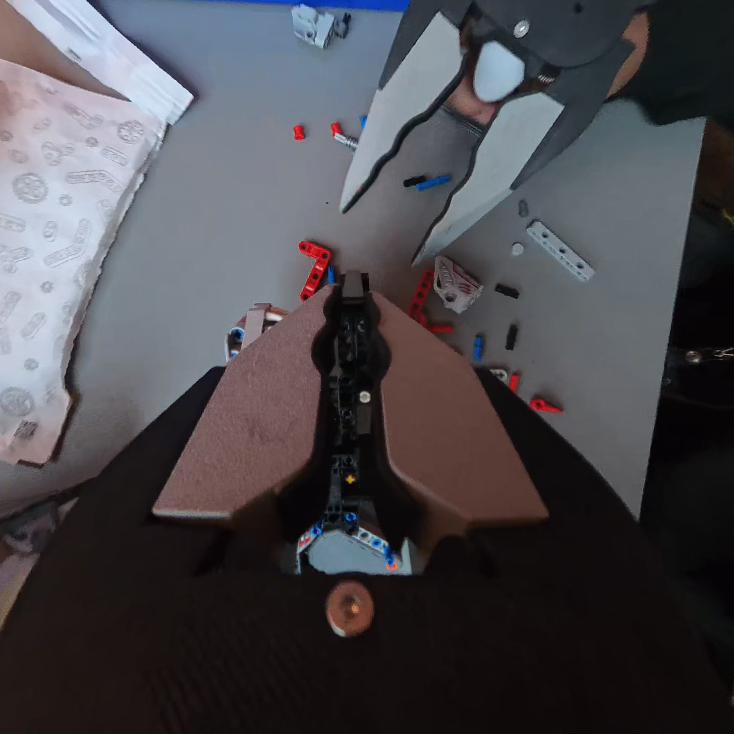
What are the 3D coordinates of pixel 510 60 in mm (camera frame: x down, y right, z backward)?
(-147, 68, -179)

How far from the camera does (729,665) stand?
0.308 metres

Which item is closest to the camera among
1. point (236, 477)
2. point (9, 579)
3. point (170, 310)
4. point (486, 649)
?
point (486, 649)

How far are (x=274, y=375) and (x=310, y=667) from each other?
57 millimetres

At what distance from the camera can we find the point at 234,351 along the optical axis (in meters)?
0.180

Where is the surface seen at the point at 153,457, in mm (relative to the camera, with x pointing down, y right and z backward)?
(16, -40, -74)

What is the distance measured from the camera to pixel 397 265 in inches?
10.99

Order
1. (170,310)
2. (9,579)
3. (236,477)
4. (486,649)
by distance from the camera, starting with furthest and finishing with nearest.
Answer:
(170,310), (9,579), (236,477), (486,649)

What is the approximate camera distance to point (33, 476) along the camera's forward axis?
263 millimetres

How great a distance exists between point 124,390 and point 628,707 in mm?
294

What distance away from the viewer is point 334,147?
0.278 metres

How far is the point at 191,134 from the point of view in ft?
0.896

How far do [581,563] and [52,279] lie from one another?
317 mm

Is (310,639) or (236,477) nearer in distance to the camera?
(310,639)

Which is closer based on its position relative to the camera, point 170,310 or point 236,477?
point 236,477

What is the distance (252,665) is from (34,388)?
0.291 meters

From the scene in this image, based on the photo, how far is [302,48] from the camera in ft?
0.914

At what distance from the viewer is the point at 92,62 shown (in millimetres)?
269

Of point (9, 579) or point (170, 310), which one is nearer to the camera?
point (9, 579)

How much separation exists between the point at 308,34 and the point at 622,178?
255mm

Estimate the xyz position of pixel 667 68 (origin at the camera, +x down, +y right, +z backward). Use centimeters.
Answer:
(-18.8, 18.6, -23.7)

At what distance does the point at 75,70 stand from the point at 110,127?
2.70 inches

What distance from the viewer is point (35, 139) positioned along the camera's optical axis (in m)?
0.246
